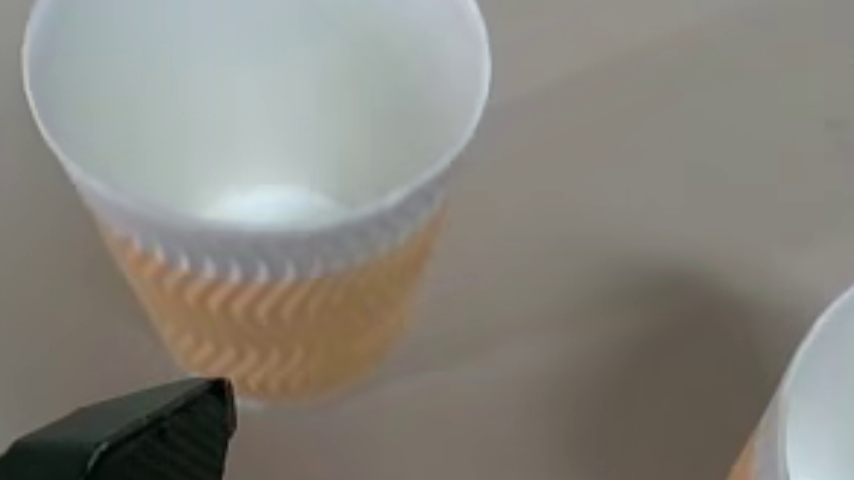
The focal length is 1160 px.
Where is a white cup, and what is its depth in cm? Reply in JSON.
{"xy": [258, 60], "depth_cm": 22.9}
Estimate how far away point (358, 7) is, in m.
0.216
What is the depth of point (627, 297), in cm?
27.3
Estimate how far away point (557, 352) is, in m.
0.264
